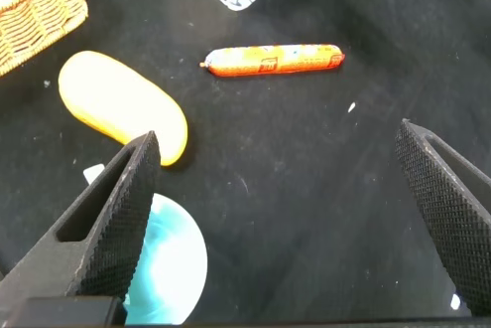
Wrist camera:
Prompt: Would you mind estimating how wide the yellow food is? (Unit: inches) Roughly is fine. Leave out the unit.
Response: 2

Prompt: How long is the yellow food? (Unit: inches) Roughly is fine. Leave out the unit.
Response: 4

